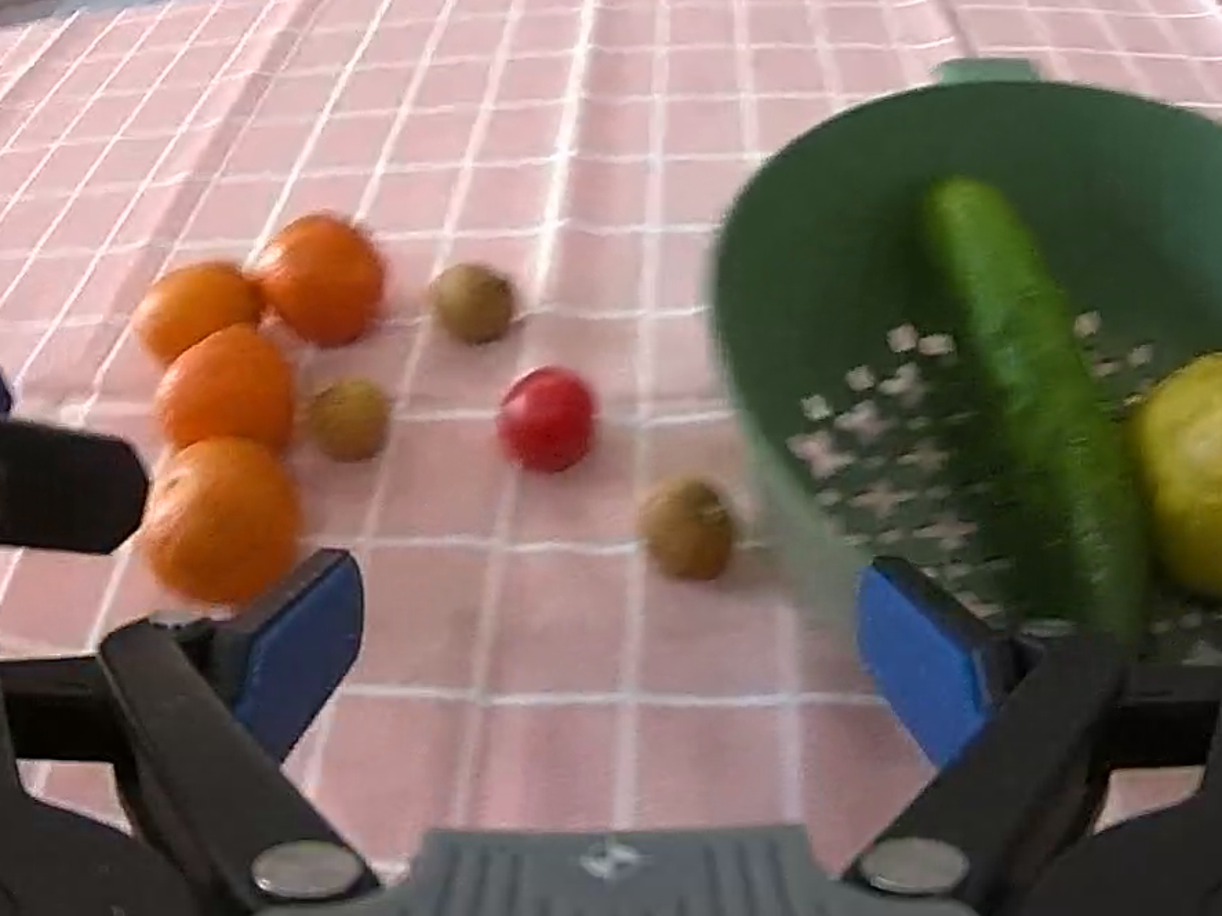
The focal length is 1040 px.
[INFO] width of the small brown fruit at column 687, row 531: 2.4 centimetres
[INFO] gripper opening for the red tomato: 2.7 centimetres
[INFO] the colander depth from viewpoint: 27.3 centimetres
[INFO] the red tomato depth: 27.8 centimetres
